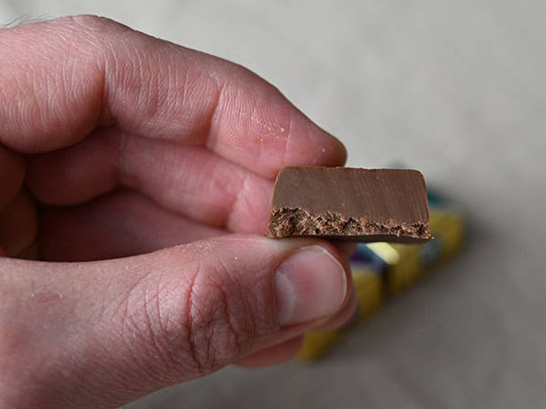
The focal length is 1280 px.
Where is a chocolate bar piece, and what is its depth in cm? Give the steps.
Pixel: (350, 204)
Edges: (270, 202), (426, 207)
Span in pixels = sqrt((426 - 270)^2 + (207 - 202)^2) = 156 px
Physical span ≈ 2.6 cm
Distance = focal length * physical span / span in pixels = 1280 * 2.6 / 156 = 21.3 cm
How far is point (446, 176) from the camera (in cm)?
29.3
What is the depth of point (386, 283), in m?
0.265
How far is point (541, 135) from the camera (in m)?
0.301
